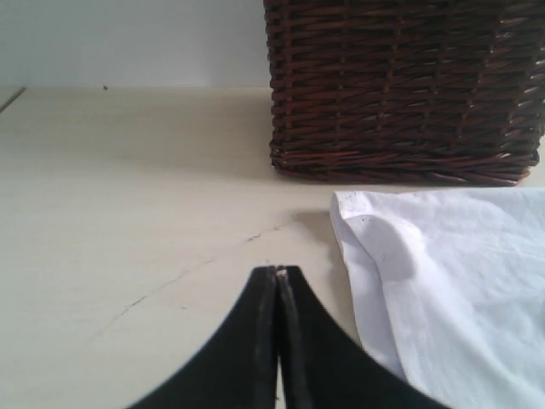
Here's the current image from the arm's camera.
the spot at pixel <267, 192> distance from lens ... 43.8 centimetres
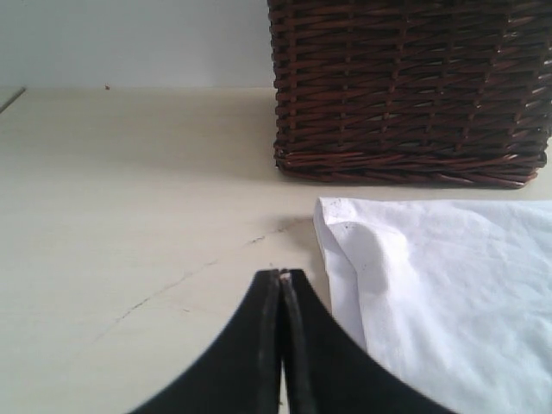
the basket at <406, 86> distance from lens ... 38.9 centimetres
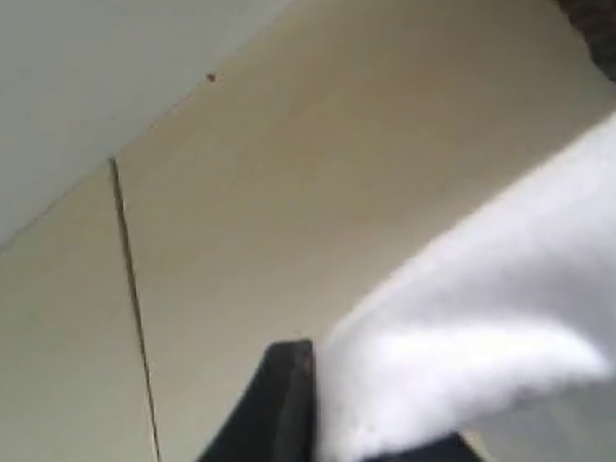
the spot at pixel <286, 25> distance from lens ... 63.4 centimetres
